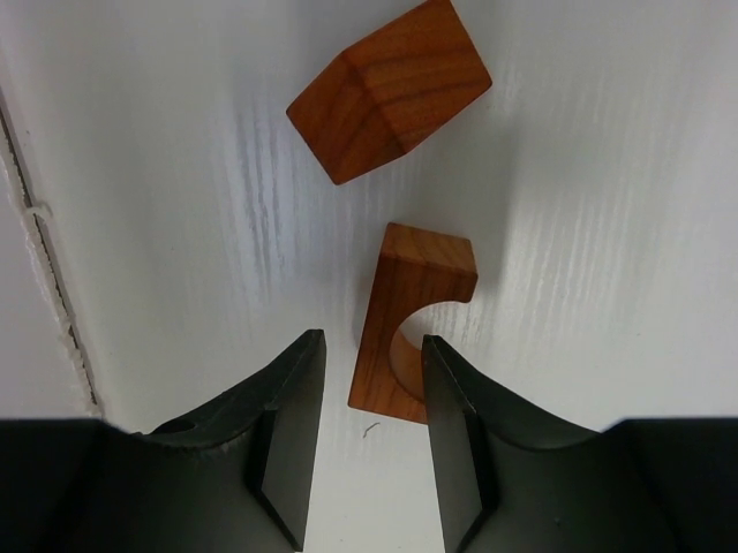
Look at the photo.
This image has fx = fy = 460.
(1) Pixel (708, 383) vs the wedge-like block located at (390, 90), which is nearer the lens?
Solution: wedge-like block located at (390, 90)
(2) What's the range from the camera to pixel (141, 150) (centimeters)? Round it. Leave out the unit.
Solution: 15
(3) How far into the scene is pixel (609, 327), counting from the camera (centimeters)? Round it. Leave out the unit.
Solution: 16
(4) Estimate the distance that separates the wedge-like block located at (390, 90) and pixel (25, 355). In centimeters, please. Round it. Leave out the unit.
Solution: 19
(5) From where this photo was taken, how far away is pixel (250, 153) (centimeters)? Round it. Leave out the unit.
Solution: 15
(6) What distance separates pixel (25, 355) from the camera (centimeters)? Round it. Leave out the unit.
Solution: 19
